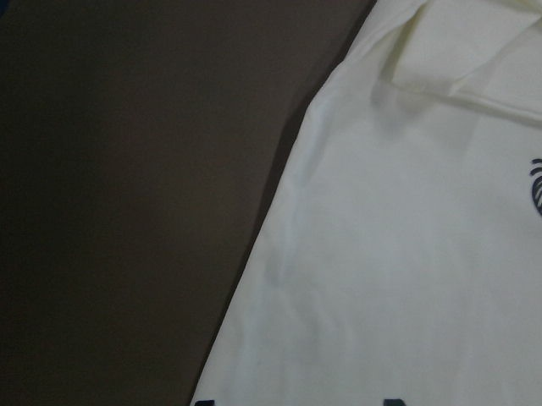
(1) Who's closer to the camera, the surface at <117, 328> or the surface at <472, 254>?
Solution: surface at <117, 328>
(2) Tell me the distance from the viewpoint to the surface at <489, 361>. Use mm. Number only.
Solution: 207
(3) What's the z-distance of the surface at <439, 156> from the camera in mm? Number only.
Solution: 219
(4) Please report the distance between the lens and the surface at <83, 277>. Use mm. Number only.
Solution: 180
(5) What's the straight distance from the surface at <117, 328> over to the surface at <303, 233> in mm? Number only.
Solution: 98
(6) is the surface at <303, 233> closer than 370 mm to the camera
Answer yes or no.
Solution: Yes
